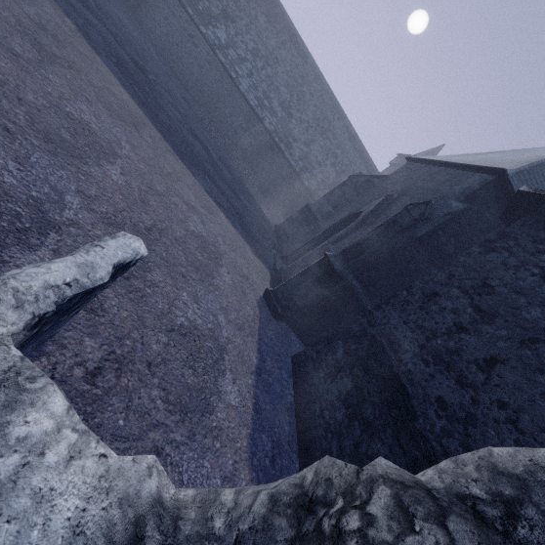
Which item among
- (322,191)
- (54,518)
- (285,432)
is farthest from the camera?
(322,191)

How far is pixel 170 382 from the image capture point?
4352 millimetres

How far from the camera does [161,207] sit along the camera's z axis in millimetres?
7187

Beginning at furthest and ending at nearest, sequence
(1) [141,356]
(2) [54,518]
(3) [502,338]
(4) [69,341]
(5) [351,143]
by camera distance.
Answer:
1. (5) [351,143]
2. (3) [502,338]
3. (1) [141,356]
4. (4) [69,341]
5. (2) [54,518]

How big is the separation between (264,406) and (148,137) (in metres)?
7.93

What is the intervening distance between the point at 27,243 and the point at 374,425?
575cm

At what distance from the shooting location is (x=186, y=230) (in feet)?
24.9

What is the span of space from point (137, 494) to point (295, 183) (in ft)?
75.7

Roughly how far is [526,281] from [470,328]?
4.59 feet

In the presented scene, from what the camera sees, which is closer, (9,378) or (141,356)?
(9,378)

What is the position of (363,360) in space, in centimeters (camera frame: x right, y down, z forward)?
(200, 191, 678)

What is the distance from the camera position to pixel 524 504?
0.99 m

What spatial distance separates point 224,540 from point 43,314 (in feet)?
3.91

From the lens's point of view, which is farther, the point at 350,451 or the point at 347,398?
the point at 347,398

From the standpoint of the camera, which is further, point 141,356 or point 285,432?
point 285,432

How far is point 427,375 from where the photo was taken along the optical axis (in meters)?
5.48

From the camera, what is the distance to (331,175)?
24.5 metres

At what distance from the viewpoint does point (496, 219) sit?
898cm

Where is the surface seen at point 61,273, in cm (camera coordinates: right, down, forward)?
(-107, 0, 165)

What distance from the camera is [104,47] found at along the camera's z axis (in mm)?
10370

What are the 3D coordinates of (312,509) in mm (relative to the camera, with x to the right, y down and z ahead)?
(140, 821, 1105)

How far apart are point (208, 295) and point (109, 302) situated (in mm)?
2566

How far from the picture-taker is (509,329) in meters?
5.13
